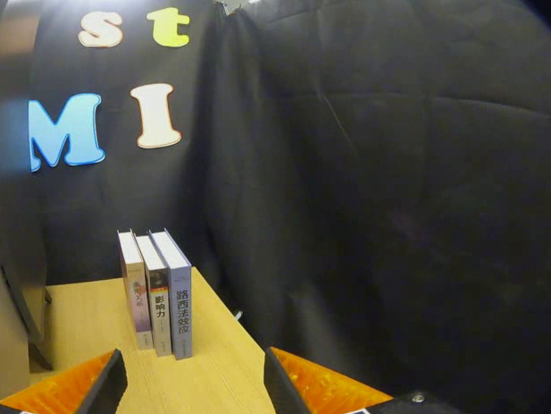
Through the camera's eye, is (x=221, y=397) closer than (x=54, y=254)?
Yes

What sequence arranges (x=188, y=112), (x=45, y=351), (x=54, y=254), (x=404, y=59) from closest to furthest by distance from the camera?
(x=45, y=351) → (x=404, y=59) → (x=54, y=254) → (x=188, y=112)

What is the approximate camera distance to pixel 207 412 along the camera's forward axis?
0.333 metres

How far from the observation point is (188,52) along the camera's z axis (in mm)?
1025

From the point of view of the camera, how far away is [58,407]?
5.5 cm

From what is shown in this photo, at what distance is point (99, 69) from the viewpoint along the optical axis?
815mm

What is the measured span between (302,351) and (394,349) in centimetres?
28.5

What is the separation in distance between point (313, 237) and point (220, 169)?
473 mm

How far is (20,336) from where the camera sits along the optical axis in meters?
0.230

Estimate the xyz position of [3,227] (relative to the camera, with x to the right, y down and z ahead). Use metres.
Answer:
(-0.334, 0.023, 0.234)

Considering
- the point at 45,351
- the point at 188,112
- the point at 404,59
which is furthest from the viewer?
the point at 188,112

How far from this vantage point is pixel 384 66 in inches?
23.87

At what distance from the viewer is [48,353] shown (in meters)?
0.351

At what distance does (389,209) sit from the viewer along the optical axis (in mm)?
659

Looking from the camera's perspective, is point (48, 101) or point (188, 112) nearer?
point (48, 101)

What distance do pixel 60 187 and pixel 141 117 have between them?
0.423 m

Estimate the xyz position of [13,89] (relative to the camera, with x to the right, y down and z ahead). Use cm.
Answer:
(-38.9, -23.3, 27.2)

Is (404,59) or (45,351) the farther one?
(404,59)

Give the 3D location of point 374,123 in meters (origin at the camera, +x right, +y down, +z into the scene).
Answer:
(0.259, -0.231, 0.661)

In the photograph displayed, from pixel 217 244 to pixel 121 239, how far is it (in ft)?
1.906

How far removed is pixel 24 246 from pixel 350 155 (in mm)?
755

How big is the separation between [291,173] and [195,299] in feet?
1.615

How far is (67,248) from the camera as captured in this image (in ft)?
2.614
